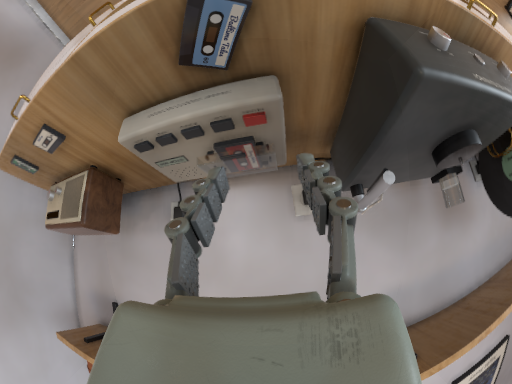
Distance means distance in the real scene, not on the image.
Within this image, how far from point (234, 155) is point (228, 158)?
0.012 metres

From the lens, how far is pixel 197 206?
11.5cm

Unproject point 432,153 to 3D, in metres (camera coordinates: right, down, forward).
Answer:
(0.293, -0.064, 0.227)

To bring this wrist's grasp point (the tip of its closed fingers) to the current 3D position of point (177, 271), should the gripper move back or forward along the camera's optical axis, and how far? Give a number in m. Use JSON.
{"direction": "back", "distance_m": 0.077}

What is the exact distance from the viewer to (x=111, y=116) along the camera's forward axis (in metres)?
0.257

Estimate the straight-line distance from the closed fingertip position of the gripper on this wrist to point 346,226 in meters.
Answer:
0.084

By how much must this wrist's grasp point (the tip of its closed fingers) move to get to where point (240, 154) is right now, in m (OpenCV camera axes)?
(-0.027, -0.048, 0.136)

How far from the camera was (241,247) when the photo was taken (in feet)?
1.624

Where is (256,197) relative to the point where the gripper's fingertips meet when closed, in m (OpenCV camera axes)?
(-0.003, 0.023, 0.379)

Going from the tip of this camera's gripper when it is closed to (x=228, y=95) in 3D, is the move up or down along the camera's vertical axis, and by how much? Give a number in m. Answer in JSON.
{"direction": "up", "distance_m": 0.115}

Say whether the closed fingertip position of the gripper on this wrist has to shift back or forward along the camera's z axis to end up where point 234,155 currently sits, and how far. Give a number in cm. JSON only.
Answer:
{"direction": "forward", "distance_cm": 13.7}

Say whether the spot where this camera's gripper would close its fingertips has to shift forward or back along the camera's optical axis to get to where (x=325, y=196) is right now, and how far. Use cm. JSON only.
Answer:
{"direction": "back", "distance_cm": 4.9}

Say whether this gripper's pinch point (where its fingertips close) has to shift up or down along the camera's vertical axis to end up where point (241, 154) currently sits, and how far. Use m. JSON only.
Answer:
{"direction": "up", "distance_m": 0.048}

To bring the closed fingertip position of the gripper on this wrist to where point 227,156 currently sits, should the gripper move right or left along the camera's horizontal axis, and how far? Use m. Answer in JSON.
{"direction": "left", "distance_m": 0.047}

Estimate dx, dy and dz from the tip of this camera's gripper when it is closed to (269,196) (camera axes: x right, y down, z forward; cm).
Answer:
(3.2, 2.0, 37.4)

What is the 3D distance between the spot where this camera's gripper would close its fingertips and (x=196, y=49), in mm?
174

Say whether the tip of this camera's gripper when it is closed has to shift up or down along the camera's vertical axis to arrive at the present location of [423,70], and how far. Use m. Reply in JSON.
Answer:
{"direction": "up", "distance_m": 0.094}

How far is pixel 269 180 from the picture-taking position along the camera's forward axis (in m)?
0.537

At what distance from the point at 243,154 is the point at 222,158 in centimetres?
3.3
